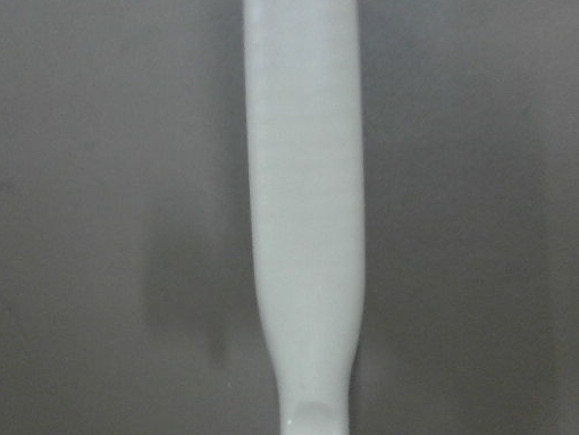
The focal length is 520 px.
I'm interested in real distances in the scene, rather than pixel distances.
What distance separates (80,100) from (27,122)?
0.104 ft

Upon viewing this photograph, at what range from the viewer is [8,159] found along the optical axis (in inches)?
11.26

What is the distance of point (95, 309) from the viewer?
27.5 cm

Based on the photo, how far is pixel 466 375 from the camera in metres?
0.25

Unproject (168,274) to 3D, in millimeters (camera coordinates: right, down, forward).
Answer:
(-62, 29, 270)

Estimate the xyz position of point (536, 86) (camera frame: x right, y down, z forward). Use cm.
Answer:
(11.7, -6.2, 24.8)

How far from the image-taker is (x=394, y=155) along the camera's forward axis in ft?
0.84

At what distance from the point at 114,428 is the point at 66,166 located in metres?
0.14

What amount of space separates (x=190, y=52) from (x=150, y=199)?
0.257 ft

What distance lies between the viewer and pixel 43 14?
287 mm

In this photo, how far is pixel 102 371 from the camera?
27.4cm

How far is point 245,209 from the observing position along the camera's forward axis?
0.27 metres

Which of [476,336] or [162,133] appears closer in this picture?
[476,336]

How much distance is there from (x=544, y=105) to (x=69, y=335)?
0.26 metres

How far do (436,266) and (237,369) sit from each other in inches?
4.37

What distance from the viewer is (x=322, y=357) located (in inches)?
8.48

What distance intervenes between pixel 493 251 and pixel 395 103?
85 mm

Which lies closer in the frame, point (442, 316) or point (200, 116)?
point (442, 316)

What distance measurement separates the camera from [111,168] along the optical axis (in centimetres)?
27.7

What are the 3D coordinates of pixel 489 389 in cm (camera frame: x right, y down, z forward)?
(9.5, 8.1, 24.5)
